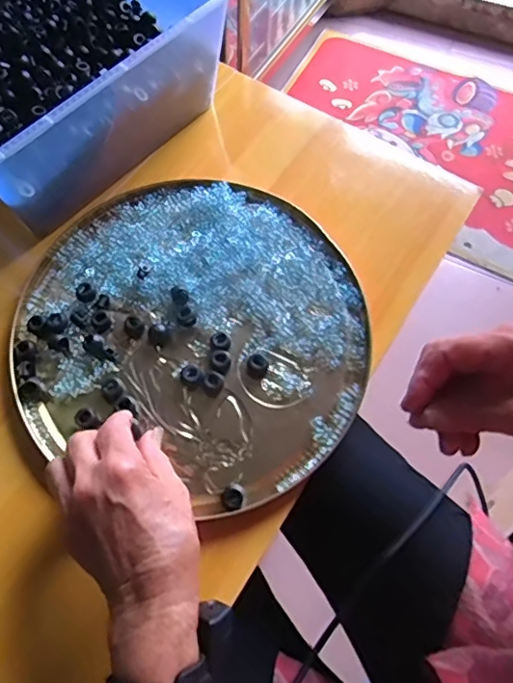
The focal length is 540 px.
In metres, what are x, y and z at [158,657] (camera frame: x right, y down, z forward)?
(-0.053, 0.163, 0.315)

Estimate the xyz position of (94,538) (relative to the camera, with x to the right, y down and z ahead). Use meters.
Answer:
(-0.097, 0.114, 0.339)

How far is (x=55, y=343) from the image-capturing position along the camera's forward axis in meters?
0.451

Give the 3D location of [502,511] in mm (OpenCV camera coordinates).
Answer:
(332, 222, 828)

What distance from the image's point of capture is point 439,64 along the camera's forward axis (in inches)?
52.55

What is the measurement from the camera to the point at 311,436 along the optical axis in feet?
1.463

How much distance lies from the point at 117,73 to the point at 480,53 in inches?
48.92

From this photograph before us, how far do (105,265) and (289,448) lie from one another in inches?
8.75

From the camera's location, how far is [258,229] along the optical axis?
1.619 ft

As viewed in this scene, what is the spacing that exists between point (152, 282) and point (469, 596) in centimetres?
34.0

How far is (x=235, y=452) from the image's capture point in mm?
439

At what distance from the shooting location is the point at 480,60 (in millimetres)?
1311

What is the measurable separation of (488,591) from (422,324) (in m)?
0.695

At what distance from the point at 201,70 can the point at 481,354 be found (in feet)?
1.209

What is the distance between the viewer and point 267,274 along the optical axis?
1.582 feet

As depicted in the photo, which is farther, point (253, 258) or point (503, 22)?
point (503, 22)

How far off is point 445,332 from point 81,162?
83.0cm

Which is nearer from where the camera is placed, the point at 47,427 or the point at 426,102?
the point at 47,427

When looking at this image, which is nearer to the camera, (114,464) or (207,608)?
(114,464)

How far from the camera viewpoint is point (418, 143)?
1.194 metres

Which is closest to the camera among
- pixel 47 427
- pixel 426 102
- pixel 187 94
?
pixel 47 427

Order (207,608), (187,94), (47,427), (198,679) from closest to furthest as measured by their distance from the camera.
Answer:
1. (198,679)
2. (207,608)
3. (47,427)
4. (187,94)

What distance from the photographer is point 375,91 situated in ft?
4.078
